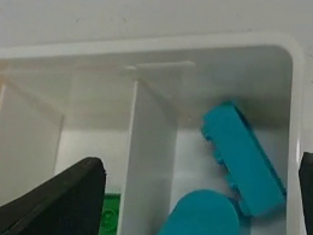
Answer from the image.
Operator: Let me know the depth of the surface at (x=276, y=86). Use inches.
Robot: 9.5 inches.
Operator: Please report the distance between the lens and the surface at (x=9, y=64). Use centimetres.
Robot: 26.6 centimetres.
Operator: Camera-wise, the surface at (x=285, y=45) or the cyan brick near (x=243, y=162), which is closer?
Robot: The surface at (x=285, y=45).
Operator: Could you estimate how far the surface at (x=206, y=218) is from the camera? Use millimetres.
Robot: 249 millimetres.
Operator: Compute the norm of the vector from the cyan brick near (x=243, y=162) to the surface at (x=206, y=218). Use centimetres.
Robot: 3.5 centimetres.
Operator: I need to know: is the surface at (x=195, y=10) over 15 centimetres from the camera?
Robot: Yes.
